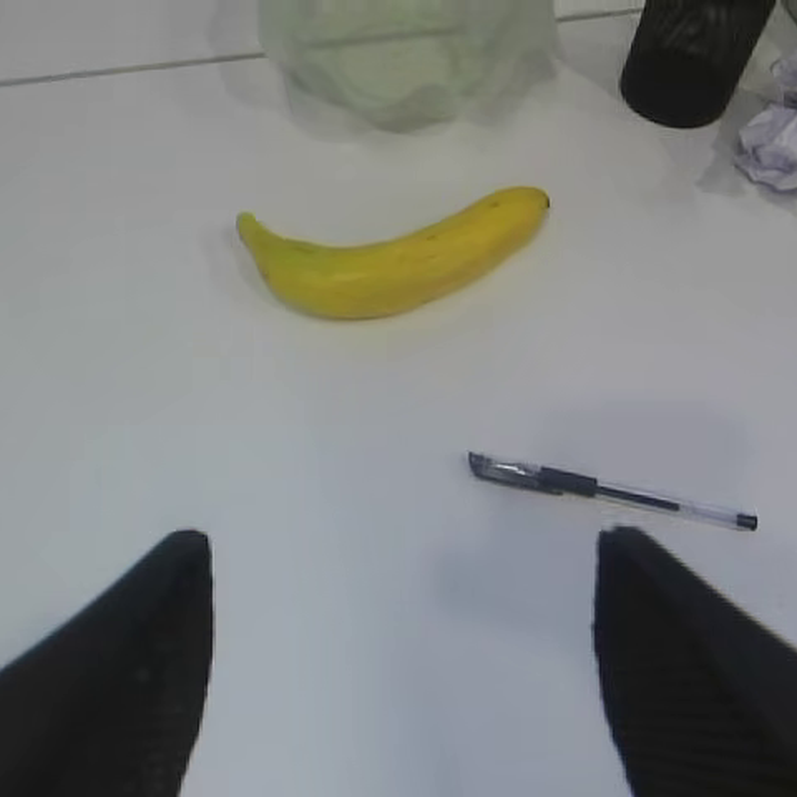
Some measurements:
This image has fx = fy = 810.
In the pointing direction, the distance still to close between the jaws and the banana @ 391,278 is 0.344m.
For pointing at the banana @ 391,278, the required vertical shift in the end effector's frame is down.
